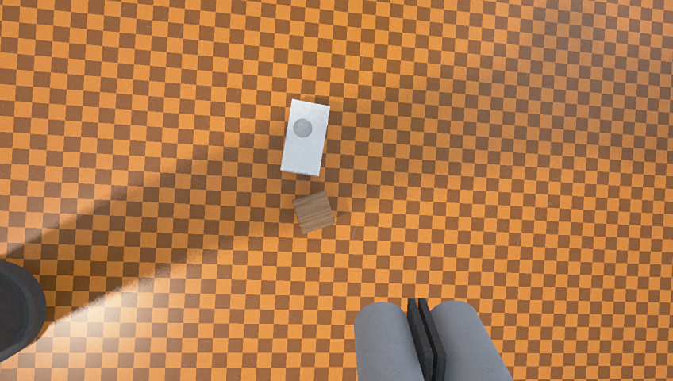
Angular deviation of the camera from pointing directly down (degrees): 8
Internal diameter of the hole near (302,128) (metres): 0.02
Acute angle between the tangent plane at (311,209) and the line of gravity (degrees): 90
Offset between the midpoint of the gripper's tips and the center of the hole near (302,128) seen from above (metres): 0.09
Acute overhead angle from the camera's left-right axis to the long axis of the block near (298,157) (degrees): 81
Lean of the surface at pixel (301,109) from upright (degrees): 90
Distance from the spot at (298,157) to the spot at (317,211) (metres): 0.05
